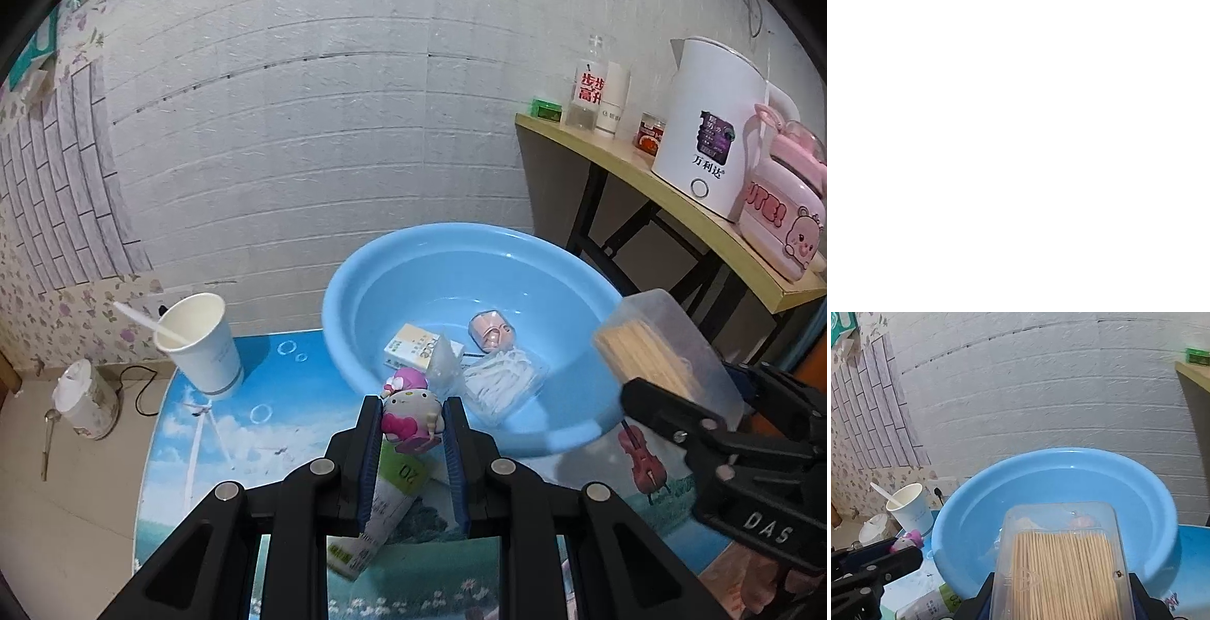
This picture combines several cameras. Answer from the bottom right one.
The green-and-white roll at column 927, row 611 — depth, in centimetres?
Approximately 20.2 centimetres.

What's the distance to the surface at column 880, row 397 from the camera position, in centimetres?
Roughly 86.5 centimetres.

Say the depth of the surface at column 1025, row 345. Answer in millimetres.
The depth is 600 millimetres.

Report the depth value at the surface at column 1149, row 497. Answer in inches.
It's 9.1 inches away.

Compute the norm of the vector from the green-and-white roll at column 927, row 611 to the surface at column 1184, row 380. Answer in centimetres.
That's roughly 70.1 centimetres.

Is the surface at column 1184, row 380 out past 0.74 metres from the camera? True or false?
false

